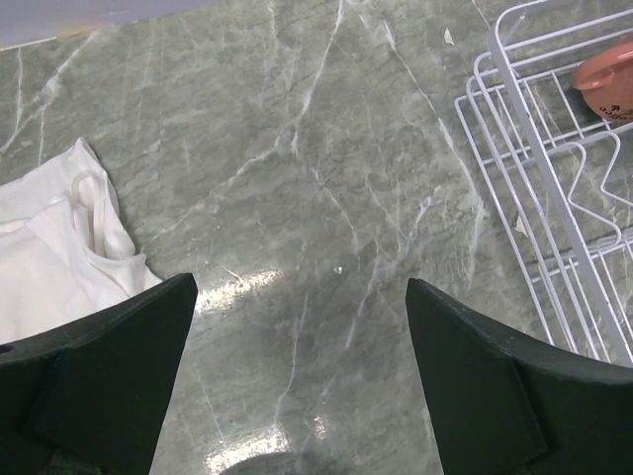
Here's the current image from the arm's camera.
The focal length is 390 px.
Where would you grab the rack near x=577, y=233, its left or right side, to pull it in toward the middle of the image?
Left
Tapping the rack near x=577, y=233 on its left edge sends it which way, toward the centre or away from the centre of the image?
Away from the centre
